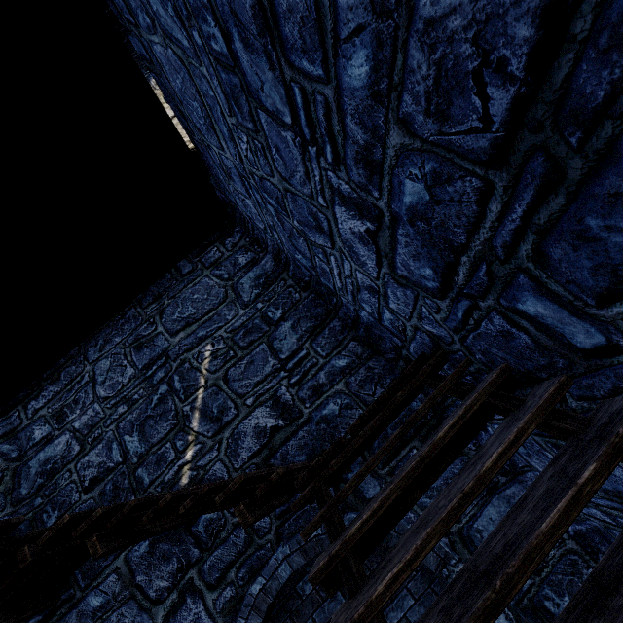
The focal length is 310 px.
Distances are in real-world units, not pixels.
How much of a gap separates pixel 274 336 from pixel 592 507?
4336 millimetres

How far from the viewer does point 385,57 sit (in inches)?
52.7

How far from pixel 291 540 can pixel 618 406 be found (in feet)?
13.3

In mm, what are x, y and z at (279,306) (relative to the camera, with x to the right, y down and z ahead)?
(-563, -95, 5547)

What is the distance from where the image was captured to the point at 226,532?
14.1 ft

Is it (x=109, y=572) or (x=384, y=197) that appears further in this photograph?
(x=109, y=572)

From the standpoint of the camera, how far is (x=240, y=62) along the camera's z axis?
224 centimetres

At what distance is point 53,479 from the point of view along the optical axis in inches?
198

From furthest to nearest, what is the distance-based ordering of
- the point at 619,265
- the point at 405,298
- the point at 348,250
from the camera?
the point at 348,250, the point at 405,298, the point at 619,265

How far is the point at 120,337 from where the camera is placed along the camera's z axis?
5.90 m

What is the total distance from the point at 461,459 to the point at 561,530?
10.9 feet

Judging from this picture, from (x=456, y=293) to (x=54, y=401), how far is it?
6.83 metres

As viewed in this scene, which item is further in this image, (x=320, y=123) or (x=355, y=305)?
(x=355, y=305)

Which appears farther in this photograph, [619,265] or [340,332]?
[340,332]

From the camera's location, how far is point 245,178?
4.15 metres

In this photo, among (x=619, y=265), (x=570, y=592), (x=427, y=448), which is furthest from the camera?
(x=570, y=592)

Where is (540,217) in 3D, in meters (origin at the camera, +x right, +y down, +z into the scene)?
(0.97, -0.40, 1.31)

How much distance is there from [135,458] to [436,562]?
177 inches

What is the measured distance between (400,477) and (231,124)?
349 cm

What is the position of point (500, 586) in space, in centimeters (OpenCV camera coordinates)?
(70, 102, 115)

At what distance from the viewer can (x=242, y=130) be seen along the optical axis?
3092mm

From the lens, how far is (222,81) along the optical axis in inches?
105

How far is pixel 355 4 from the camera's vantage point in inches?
50.1
